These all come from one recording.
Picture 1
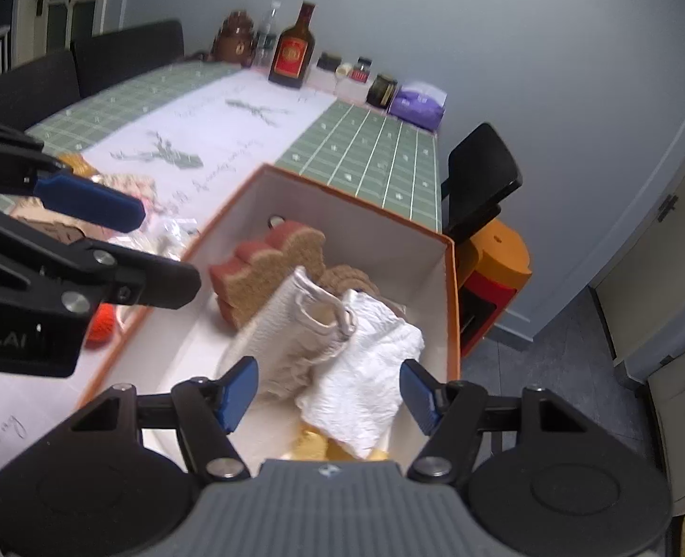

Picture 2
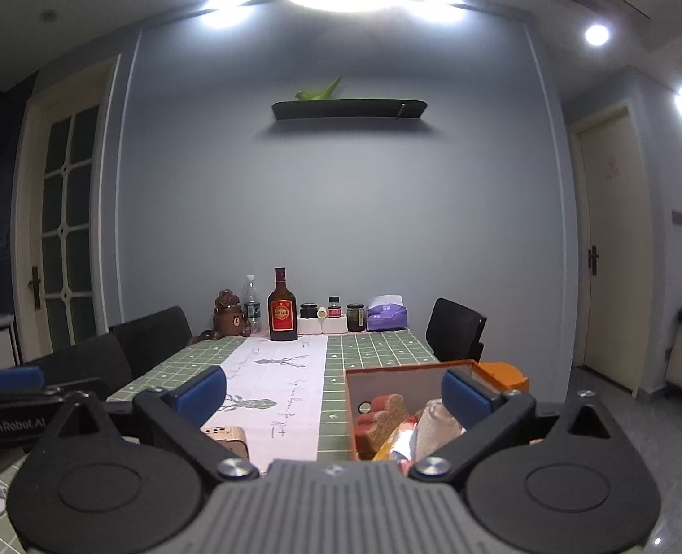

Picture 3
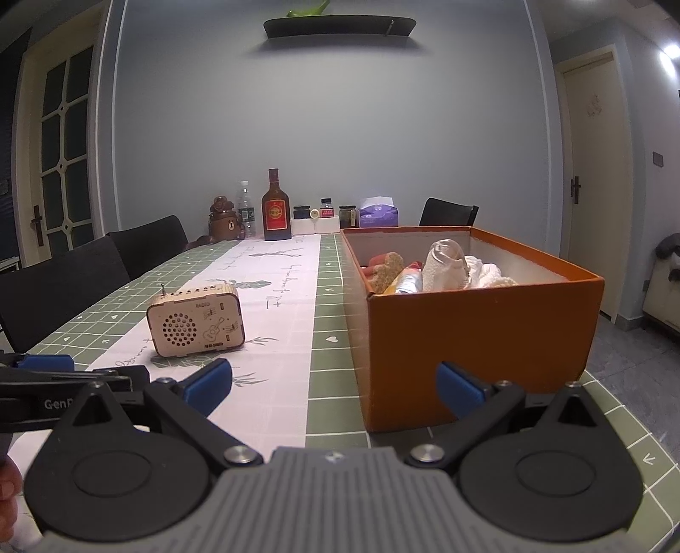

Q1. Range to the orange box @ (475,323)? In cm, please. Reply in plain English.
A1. 20.3 cm.

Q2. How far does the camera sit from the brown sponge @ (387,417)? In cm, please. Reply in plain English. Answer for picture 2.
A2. Somewhere near 43.5 cm.

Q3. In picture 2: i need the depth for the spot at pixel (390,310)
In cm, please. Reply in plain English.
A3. The spot at pixel (390,310) sits about 124.3 cm away.

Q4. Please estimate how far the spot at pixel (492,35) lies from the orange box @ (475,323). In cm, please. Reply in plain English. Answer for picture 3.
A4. The distance is about 159.0 cm.

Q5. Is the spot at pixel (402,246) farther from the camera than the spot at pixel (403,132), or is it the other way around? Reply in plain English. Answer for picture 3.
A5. That's the spot at pixel (403,132).

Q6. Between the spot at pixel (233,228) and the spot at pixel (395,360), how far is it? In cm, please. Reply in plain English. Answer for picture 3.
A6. Around 110.8 cm, point to point.

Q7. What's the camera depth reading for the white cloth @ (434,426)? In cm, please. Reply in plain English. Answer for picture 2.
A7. It's 35.0 cm away.

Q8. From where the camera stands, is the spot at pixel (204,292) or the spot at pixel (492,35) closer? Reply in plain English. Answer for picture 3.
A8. The spot at pixel (204,292), it seems.

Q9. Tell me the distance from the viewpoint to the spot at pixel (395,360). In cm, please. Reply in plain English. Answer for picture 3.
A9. It's roughly 20.9 cm from the lens.

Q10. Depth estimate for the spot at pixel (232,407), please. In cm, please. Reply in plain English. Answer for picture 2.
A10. Its depth is about 61.7 cm.

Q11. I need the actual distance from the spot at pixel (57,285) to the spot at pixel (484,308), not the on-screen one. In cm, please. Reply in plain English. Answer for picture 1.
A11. Best guess: 110.1 cm.

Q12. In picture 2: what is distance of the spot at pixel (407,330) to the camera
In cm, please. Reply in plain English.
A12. 124.3 cm from the camera.

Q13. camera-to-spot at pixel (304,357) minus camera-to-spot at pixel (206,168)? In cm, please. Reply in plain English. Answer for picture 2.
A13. About -31.8 cm.

